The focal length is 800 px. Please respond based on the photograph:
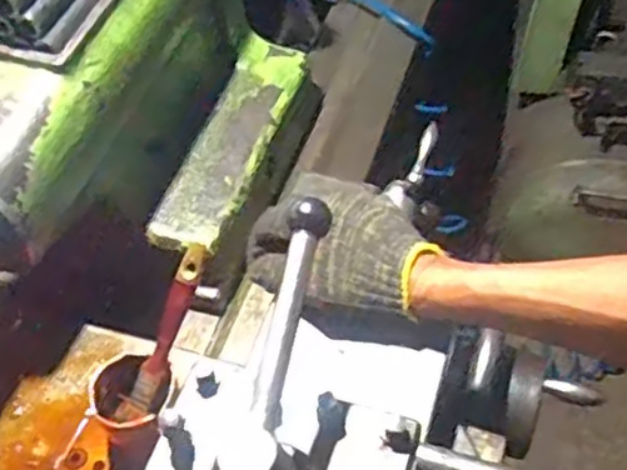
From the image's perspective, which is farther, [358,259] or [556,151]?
[556,151]

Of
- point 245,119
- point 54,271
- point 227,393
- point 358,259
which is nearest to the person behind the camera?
point 227,393

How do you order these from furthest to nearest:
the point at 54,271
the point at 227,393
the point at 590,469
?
1. the point at 590,469
2. the point at 54,271
3. the point at 227,393

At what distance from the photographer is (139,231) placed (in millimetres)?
750

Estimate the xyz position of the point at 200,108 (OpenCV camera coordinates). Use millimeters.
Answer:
(-118, -133, 844)

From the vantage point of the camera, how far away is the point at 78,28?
24.83 inches

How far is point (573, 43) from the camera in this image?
135.8 cm

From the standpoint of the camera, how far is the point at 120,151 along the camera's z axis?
769 mm

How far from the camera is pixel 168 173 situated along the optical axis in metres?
0.80

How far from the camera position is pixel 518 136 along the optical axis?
4.771 ft

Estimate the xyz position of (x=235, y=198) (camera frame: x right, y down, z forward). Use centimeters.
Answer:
(-7.6, -3.6, 78.9)

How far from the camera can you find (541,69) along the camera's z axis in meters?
1.40

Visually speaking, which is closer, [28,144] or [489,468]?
[489,468]

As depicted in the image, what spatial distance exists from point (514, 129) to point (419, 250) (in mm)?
943

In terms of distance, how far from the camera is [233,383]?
46.6 centimetres

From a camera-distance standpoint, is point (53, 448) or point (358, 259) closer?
point (358, 259)

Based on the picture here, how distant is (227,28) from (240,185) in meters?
0.20

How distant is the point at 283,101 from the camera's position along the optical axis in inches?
34.24

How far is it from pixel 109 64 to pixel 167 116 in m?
0.17

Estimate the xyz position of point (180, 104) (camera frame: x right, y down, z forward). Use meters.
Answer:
(-0.136, -0.134, 0.823)

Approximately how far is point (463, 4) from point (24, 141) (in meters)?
0.98

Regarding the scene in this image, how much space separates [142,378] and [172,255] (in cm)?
18.5

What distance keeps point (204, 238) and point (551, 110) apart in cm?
87.8
